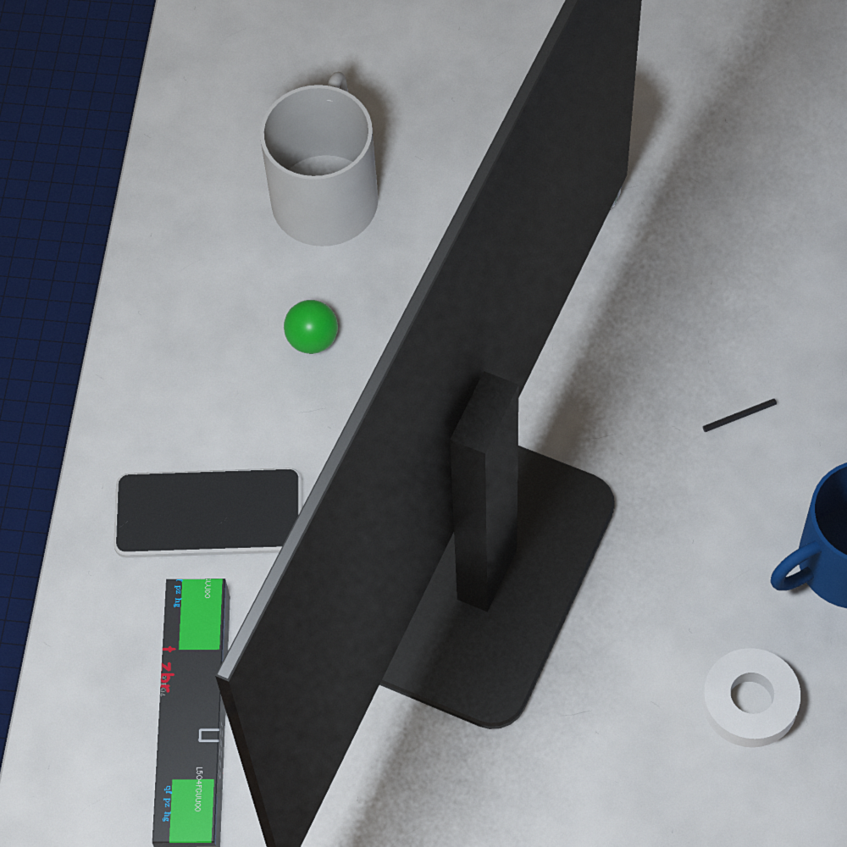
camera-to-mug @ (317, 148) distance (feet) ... 6.5
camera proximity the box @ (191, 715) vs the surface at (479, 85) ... box @ (191, 715)
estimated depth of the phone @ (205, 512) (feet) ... 6.1
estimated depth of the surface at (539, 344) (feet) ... 5.8
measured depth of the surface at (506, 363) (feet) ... 5.5
